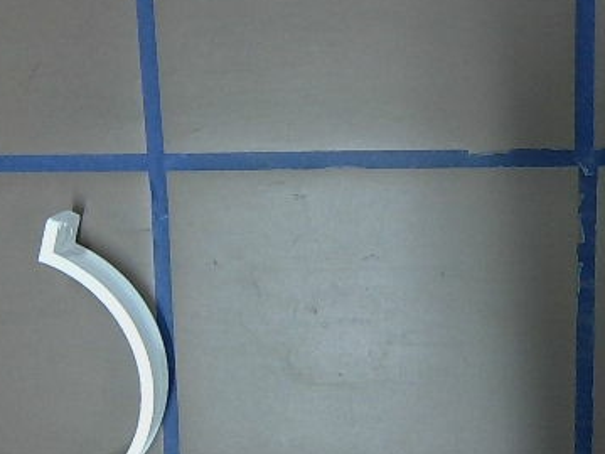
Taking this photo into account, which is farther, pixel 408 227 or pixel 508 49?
pixel 408 227

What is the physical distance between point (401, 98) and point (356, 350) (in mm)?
146

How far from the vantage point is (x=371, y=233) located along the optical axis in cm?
43.7

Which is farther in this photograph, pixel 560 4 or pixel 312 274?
pixel 312 274

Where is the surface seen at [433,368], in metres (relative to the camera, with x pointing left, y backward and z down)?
(-0.075, -0.445, 0.081)

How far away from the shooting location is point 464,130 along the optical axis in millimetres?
416

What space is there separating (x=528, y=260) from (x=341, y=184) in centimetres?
11.2

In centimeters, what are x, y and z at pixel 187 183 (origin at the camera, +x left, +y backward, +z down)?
(6.5, -45.4, -2.5)

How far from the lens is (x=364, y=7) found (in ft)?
1.362

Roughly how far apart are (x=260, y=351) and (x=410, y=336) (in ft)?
0.290

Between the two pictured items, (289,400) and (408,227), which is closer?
(408,227)

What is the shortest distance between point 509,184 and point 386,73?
0.090 meters

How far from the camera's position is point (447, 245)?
0.430m

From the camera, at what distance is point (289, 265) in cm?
45.0

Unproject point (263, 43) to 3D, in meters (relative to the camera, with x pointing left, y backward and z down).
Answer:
(0.021, -0.430, -0.101)

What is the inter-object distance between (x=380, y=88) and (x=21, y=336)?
262 millimetres

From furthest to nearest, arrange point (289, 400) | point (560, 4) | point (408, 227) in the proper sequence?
point (289, 400)
point (408, 227)
point (560, 4)

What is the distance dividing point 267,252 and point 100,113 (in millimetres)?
123

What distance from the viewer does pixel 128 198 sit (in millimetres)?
462

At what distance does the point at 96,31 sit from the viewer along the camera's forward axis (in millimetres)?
448

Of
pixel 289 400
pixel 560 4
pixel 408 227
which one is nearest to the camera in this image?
pixel 560 4

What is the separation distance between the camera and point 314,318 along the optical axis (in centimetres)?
45.3

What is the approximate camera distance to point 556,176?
411 millimetres
